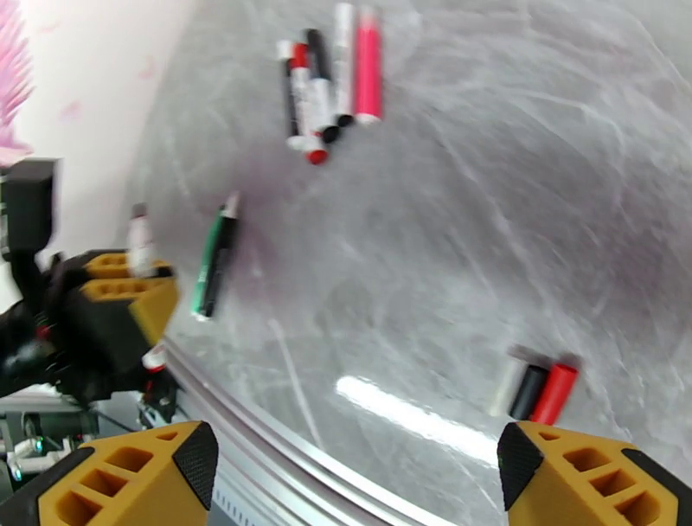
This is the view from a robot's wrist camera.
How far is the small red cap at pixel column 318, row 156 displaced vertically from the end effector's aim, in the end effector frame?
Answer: Up by 31 millimetres.
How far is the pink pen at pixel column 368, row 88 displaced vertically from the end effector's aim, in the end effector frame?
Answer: Up by 86 millimetres.
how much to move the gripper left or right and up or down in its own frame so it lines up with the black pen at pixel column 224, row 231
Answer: Left by 133 millimetres, then down by 46 millimetres.
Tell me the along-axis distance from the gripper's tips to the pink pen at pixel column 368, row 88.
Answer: 239 millimetres.
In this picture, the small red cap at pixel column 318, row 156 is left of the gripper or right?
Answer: Left.
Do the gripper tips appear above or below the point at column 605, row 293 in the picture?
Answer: Below.
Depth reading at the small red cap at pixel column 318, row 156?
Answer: 286 millimetres.
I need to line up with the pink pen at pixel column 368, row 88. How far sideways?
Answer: Right by 8 millimetres.
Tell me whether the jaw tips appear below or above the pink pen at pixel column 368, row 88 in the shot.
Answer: Below.
